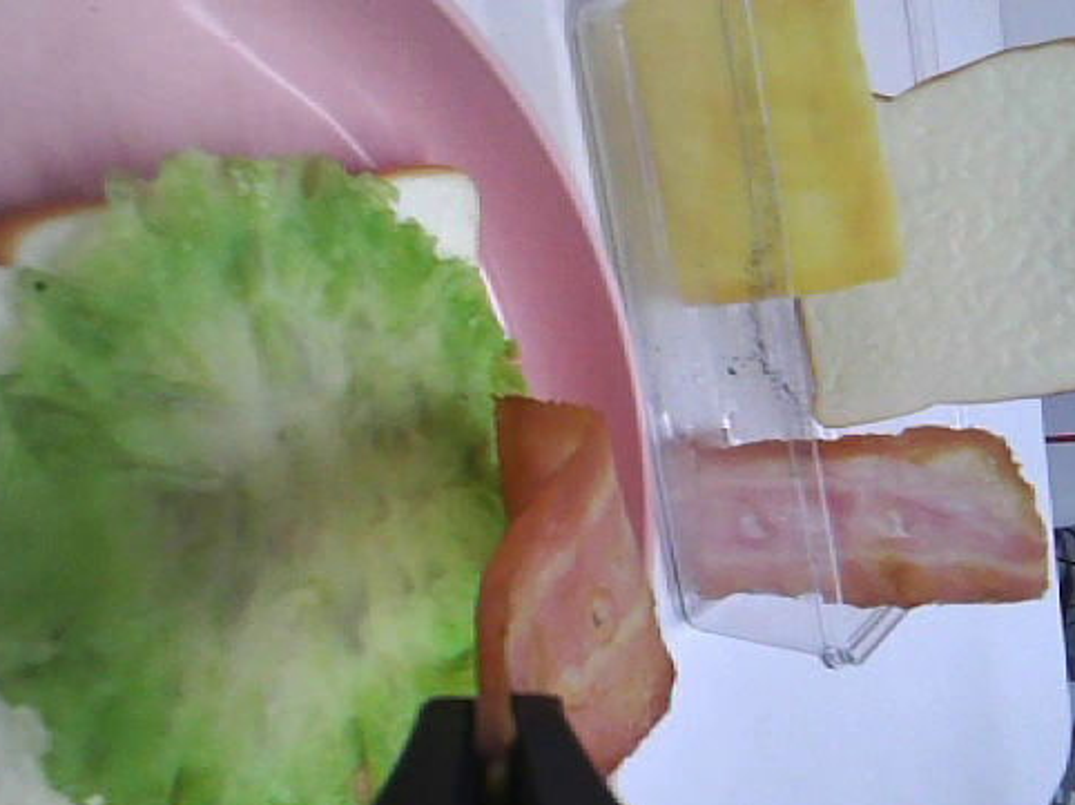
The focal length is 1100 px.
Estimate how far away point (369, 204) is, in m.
0.191
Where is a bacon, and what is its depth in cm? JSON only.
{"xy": [935, 522], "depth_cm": 25.8}
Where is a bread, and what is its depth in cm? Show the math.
Pixel: (1044, 161)
Edges: (981, 63), (1033, 395)
Apparent size = √((1033 - 981)² + (395 - 63)²) = 336 px
Real size ≈ 10.0 cm
Distance from the camera = focal length · real size / apparent size = 1100 · 10.0 / 336 = 32.7 cm
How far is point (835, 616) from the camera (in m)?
0.286
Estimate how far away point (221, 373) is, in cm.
16.9
